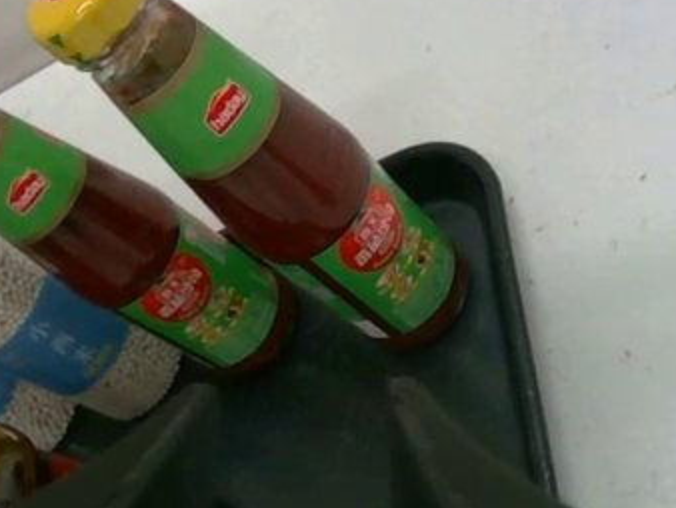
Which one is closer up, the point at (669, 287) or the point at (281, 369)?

the point at (669, 287)

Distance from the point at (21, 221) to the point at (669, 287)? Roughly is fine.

about 9 inches

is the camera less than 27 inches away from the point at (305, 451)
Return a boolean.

true

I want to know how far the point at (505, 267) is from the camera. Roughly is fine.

about 11 inches

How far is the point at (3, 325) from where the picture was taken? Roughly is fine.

about 13 inches

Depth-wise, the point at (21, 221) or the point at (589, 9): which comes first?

the point at (21, 221)

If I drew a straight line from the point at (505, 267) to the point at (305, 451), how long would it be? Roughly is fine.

about 5 inches

